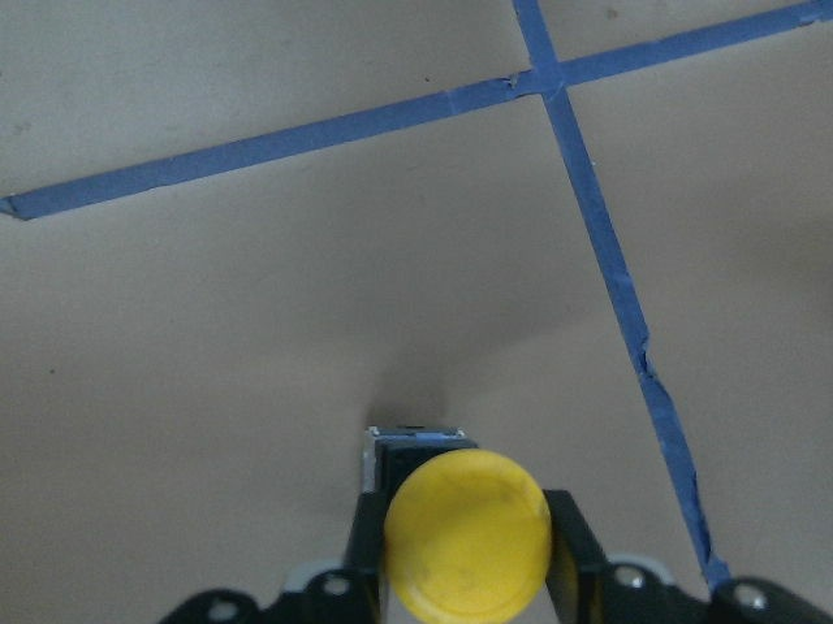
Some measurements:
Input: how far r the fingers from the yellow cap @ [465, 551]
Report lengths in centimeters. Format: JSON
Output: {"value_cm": 2.7}
